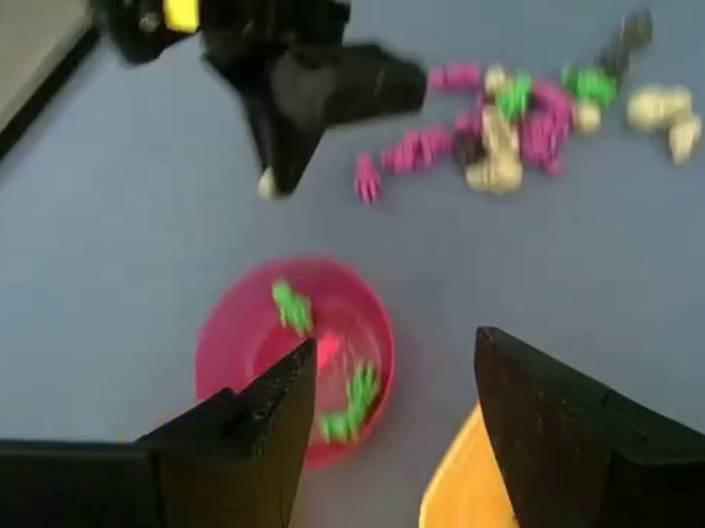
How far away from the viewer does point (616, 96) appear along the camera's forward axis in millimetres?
312

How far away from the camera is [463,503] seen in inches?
9.13

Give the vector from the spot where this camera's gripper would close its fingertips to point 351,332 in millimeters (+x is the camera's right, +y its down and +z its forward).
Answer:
(-8, 23, 189)

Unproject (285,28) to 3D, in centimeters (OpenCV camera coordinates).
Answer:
(-2.9, -10.2, 20.5)

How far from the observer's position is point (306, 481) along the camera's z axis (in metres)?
0.278

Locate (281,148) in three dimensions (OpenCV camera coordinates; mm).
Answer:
(-38, -61, 251)

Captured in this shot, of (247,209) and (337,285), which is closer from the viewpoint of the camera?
(337,285)

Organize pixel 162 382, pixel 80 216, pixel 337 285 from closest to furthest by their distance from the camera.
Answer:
pixel 337 285 → pixel 162 382 → pixel 80 216

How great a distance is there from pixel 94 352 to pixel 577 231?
344 millimetres

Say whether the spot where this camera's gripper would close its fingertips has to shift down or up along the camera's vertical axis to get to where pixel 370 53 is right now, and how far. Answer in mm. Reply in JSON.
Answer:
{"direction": "up", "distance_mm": 97}

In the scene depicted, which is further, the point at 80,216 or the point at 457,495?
the point at 80,216

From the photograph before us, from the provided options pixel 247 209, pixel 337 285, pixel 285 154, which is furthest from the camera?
pixel 247 209

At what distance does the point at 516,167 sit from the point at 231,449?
0.282 m

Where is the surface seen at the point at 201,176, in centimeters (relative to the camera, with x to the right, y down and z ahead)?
(-12.1, -7.0, 37.9)

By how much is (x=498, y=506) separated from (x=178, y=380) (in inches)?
8.45

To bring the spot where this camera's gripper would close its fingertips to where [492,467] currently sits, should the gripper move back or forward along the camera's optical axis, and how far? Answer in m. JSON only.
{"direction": "forward", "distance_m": 0.138}

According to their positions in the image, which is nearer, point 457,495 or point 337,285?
point 457,495

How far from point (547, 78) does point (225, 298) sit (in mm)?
262

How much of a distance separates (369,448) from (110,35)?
0.239 m

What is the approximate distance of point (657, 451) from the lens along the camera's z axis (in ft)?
0.189

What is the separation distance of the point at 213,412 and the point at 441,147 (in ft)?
0.951

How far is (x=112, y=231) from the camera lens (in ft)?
1.257

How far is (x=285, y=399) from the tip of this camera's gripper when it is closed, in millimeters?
40

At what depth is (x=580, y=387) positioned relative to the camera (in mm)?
77

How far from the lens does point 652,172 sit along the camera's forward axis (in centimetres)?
29.1

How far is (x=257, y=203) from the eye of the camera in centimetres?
35.6

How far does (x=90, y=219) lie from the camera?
394mm
